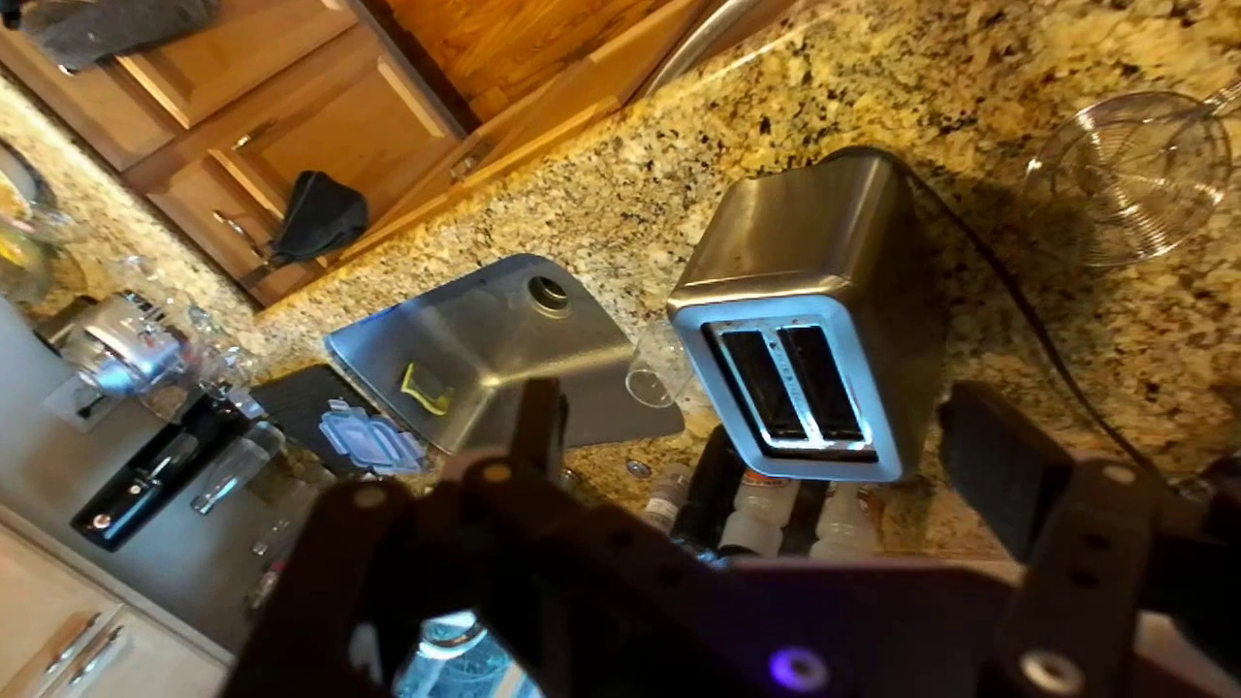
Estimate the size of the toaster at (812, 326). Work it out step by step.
Actual size: about 31.2 cm
Edges: (767, 176), (859, 482)
Apparent size = sqrt((859 - 767)^2 + (482 - 176)^2) = 320 px
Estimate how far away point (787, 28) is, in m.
0.62
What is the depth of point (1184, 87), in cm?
53.3
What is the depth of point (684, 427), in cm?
113.0
